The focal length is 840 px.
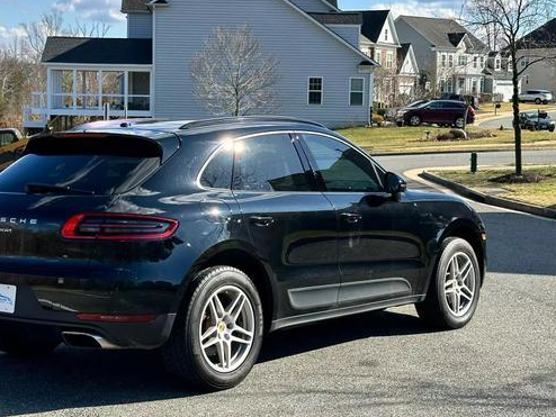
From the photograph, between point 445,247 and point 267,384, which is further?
point 445,247

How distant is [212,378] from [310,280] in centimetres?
109

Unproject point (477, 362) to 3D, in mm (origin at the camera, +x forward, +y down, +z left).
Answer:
(6234, 1128, -1462)

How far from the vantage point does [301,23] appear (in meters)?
44.2

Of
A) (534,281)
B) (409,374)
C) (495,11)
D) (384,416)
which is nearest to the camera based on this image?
(384,416)

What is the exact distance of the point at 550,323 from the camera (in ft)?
24.8

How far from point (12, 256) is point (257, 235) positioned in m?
1.57

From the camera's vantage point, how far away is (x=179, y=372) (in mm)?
5250

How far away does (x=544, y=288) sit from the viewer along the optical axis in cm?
921

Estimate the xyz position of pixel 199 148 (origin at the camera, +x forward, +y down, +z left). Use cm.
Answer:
(557, -40, 52)

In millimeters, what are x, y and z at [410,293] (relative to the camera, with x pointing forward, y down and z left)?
(6914, 698, -1079)

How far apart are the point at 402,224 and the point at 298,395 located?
1.93m

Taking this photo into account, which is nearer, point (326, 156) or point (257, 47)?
point (326, 156)

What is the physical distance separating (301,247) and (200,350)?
3.64 ft

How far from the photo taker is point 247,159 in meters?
5.86

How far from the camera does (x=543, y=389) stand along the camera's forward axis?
5585 mm

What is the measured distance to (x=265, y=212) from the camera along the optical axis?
18.6 ft

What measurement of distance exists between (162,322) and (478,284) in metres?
3.59

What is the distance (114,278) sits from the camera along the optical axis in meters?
4.90

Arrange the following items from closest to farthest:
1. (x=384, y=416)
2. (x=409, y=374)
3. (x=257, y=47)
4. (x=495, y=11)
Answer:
(x=384, y=416) < (x=409, y=374) < (x=495, y=11) < (x=257, y=47)

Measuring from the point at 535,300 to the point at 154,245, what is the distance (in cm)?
488

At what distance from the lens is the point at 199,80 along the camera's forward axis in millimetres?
42890
